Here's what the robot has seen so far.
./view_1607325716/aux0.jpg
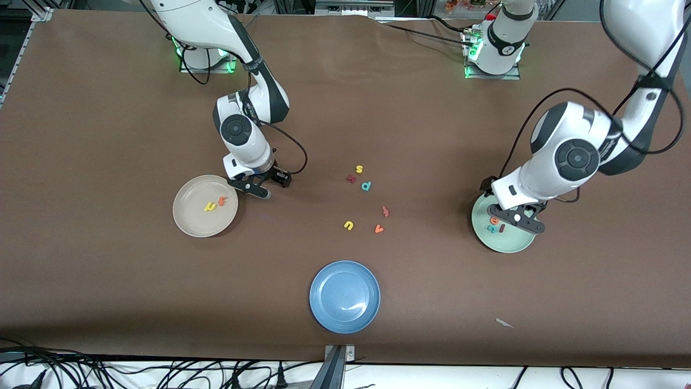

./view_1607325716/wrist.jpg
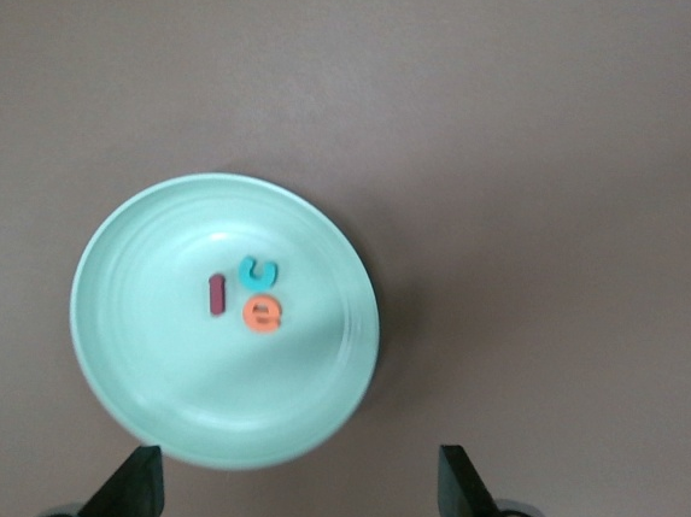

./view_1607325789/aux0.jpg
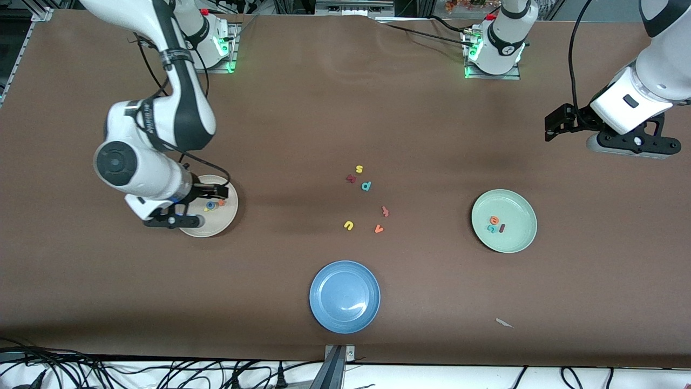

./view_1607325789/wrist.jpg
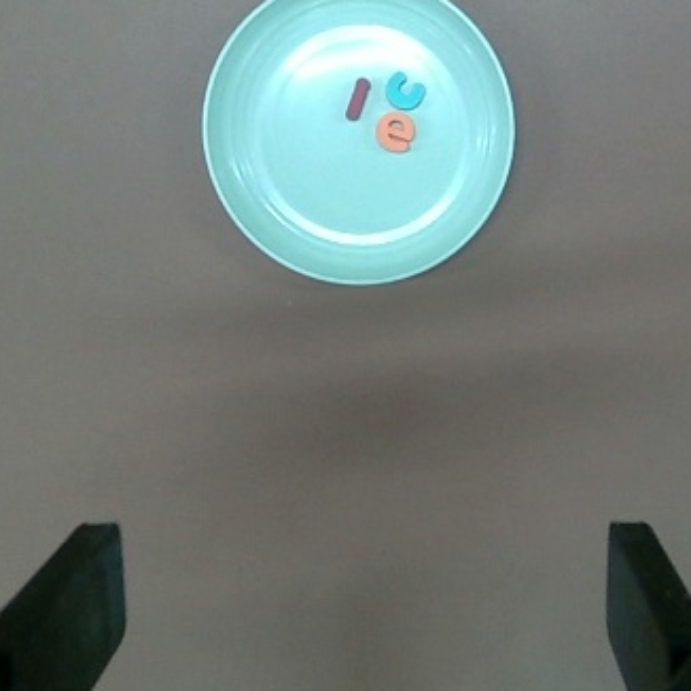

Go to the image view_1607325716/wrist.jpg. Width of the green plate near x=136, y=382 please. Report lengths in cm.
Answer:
19.6 centimetres
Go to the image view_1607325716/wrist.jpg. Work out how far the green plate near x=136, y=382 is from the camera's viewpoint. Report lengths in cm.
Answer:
31.9 centimetres
